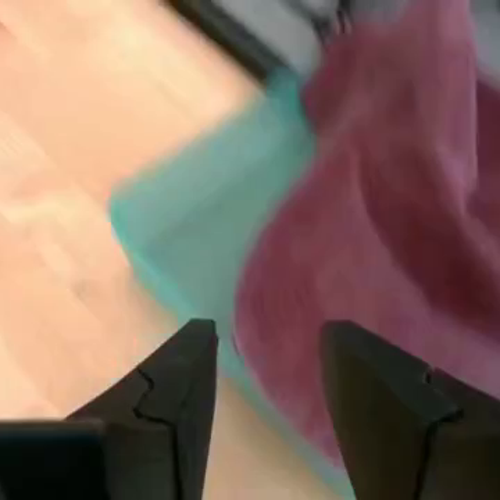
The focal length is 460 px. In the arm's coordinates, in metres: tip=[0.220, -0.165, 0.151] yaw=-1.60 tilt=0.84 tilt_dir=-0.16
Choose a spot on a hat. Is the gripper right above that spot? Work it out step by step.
Hat: at (431, 250)
Spot straight below the gripper: (201, 415)
Error right in the picture ≈ 0.104 m
Error up in the picture ≈ 0.070 m
Picture right, in the arm's axes = (cos(yaw), sin(yaw)) = (cos(-1.60), sin(-1.60)) = (-0.029, -1.000)
Picture up, in the arm's axes = (-sin(yaw), cos(yaw)) = (1.000, -0.029)
Move = error right × picture right + error up × picture up = 0.104 × (-0.029, -1.000) + 0.070 × (1.000, -0.029) = (0.067, -0.106) m
Target = tip + move = (0.220, -0.165) + (0.067, -0.106) = (0.287, -0.271) m
Distance to move = √(0.067² + (-0.106)²) = 0.125 m
Lined up (within 0.02 m)? 0.125 ≥ 0.02, so no
